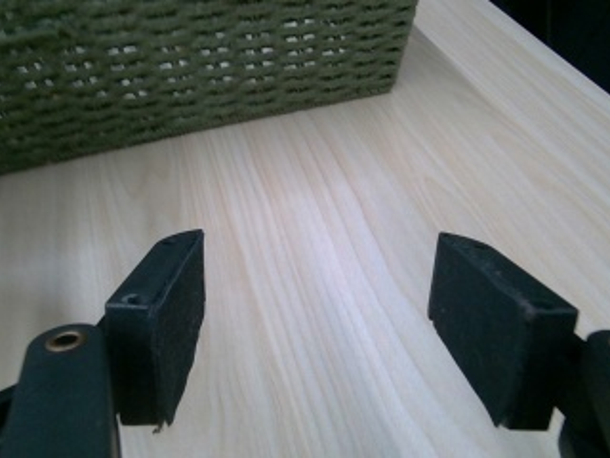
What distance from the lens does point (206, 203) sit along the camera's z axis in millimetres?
256

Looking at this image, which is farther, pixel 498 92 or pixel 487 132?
pixel 498 92

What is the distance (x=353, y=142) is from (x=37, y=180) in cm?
21.5

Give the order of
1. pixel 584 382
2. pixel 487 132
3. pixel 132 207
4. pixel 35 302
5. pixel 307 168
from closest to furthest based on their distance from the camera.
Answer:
1. pixel 584 382
2. pixel 35 302
3. pixel 132 207
4. pixel 307 168
5. pixel 487 132

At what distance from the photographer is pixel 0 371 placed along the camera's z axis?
0.626 feet

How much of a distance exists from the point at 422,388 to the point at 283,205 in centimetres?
12.8

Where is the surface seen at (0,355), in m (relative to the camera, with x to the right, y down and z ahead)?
(-0.151, 0.063, 0.195)

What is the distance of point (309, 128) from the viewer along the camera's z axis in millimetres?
299

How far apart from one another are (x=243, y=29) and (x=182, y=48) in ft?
0.125

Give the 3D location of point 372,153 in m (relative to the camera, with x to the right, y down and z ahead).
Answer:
(0.046, -0.051, 0.286)

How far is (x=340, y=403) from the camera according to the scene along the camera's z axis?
0.629 ft

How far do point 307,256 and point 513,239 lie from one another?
0.397 ft

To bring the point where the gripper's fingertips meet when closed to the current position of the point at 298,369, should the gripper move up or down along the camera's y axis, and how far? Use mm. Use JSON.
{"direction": "down", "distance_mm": 61}

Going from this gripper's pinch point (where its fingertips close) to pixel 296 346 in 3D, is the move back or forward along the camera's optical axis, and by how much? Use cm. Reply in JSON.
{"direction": "forward", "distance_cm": 9.3}

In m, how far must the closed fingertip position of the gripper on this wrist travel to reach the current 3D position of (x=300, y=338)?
0.108

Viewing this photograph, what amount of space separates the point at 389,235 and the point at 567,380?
17.7 centimetres

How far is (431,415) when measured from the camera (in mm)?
191

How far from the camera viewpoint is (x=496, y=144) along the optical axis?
295mm

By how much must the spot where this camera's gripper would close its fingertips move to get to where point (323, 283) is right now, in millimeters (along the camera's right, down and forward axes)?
(8, 23, 114)

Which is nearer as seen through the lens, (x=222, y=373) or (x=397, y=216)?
(x=222, y=373)

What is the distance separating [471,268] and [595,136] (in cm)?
28.6

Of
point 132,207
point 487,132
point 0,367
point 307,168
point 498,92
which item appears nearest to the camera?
point 0,367

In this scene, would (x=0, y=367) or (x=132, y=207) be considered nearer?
(x=0, y=367)

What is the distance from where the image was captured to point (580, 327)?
0.219m

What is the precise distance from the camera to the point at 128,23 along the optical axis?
0.219 meters

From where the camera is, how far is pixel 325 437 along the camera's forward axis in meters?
0.183

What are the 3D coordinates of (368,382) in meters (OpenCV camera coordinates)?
(0.030, 0.073, 0.198)
